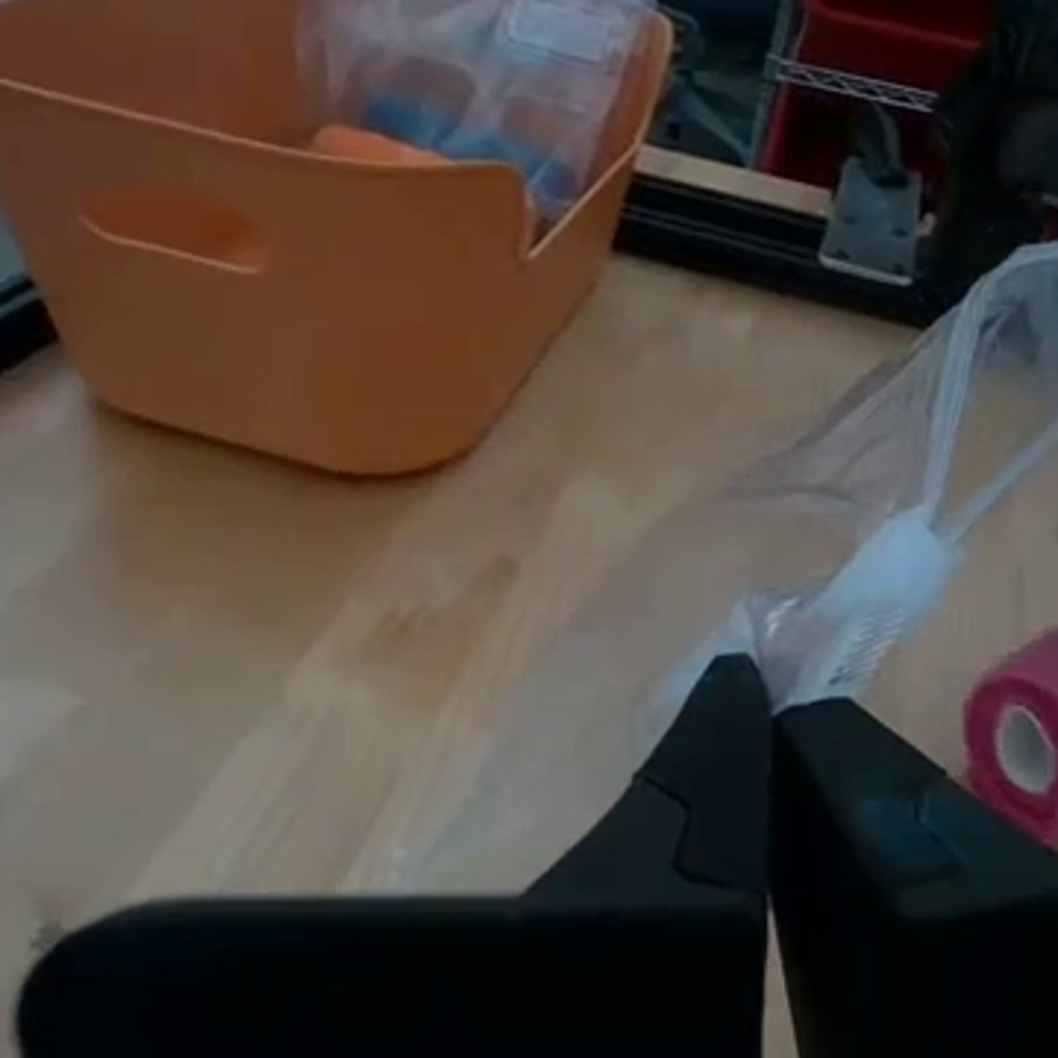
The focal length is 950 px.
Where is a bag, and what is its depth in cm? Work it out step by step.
Position in the image: (480, 77)
Edge pixels: (321, 111), (609, 111)
Size in the image = 609 - 321 = 288 px
Real size ~ 14.1 cm
Distance from the camera = focal length * real size / size in the image = 950 * 14.1 / 288 = 46.5 cm
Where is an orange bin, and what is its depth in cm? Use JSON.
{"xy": [310, 304], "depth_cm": 27.9}
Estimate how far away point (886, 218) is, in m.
0.55
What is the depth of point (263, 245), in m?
0.27
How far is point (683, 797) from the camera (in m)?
0.07
